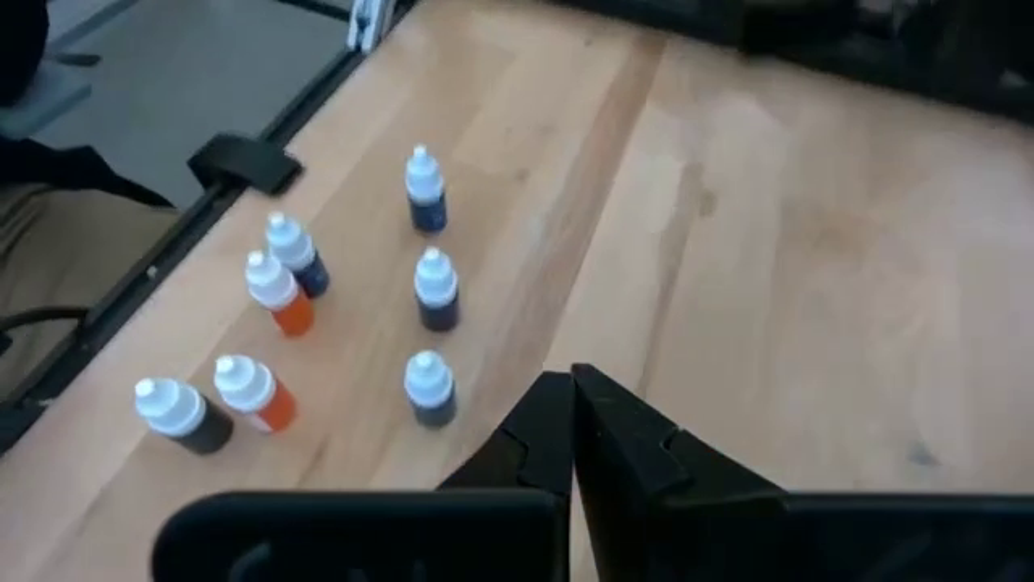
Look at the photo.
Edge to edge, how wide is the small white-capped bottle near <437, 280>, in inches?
Probably around 0.7 in.
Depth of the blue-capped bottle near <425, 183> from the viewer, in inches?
The depth is 9.6 in.
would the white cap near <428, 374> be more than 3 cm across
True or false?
false
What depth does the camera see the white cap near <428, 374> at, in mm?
The depth is 191 mm.
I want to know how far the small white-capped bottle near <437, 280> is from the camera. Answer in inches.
I'd say 8.3 in.
